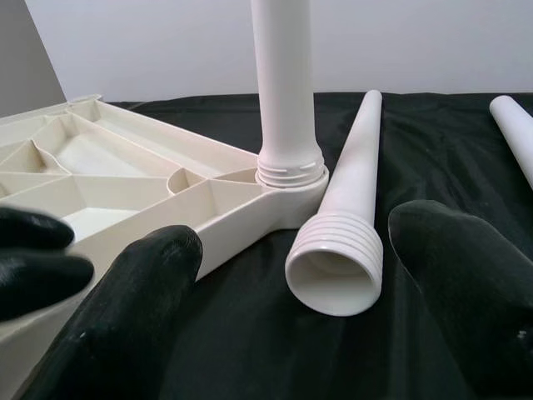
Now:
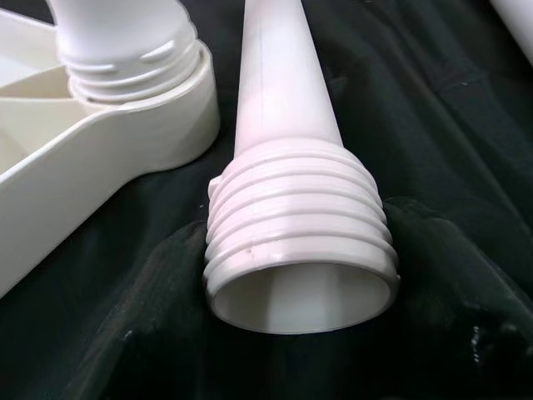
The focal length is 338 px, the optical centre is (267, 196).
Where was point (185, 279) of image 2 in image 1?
on the gripper
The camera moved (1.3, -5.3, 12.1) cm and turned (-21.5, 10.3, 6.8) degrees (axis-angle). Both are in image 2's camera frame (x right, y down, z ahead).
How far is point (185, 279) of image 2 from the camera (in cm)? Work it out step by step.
Match in image 1: it moves with the camera, so can't triangulate
Depth by eye ~ 6.6 cm
